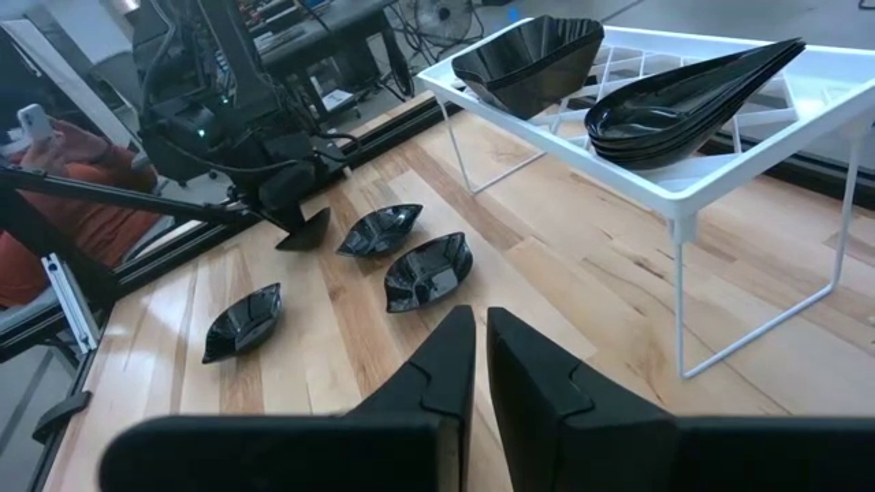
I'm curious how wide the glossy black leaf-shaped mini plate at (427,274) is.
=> 8.9 cm
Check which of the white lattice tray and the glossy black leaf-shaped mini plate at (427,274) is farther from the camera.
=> the glossy black leaf-shaped mini plate
